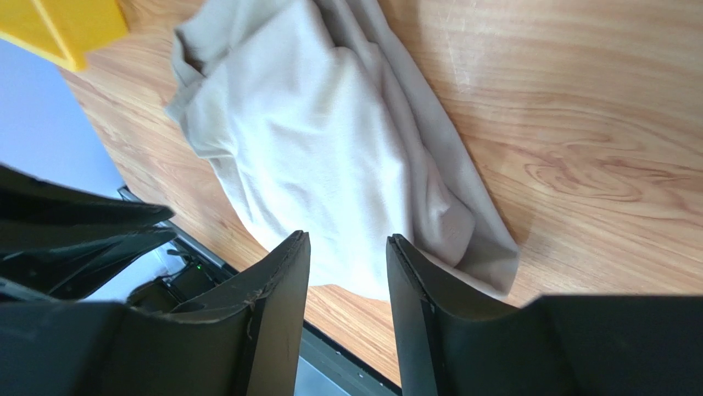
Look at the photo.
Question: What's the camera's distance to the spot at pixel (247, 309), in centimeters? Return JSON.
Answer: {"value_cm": 7.1}

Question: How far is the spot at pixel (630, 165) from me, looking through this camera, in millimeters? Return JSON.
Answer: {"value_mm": 143}

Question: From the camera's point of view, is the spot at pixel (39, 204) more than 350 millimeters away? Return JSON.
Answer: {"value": false}

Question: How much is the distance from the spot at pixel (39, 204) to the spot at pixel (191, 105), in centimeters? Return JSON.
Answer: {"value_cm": 11.8}

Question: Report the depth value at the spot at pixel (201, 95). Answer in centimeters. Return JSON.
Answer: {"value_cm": 26.3}

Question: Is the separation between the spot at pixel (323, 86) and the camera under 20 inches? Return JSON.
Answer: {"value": true}

